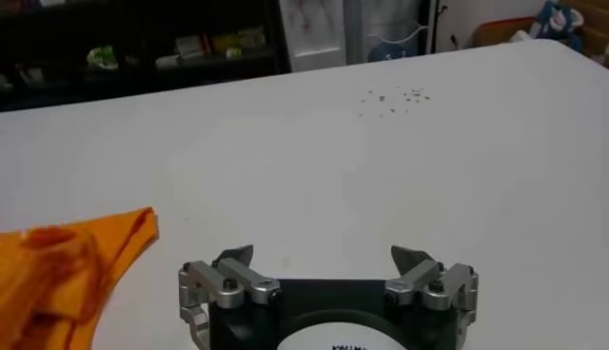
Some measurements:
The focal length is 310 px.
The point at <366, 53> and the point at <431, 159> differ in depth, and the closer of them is the point at <431, 159>.
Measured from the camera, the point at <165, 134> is 0.521 m away.
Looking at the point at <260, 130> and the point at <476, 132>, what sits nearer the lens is the point at <476, 132>.
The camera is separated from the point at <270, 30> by 1.622 m.
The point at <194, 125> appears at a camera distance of 0.531 m.
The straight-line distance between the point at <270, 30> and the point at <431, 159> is 1.489 m.
